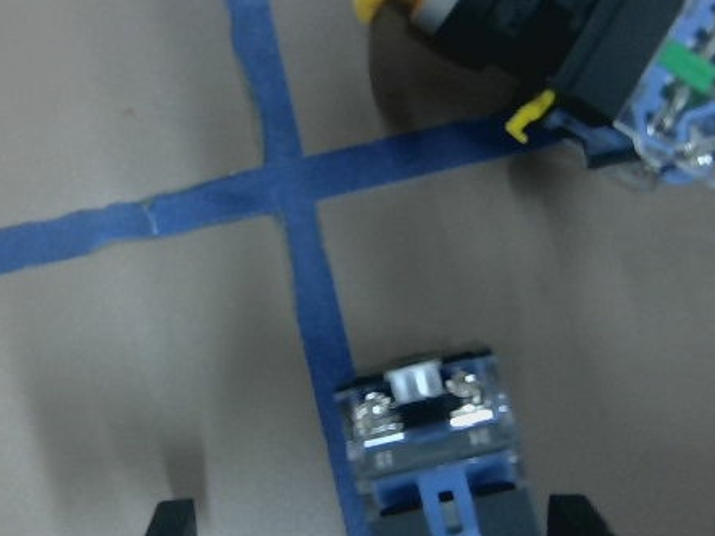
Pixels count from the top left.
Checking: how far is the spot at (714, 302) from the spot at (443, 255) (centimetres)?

about 6.0 cm

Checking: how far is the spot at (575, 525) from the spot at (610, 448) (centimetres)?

about 3.6 cm

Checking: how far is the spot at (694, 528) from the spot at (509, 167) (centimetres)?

about 9.0 cm

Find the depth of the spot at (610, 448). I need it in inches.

about 6.7 in

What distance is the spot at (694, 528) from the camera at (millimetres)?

about 171 mm

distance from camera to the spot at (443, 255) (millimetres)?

about 168 mm

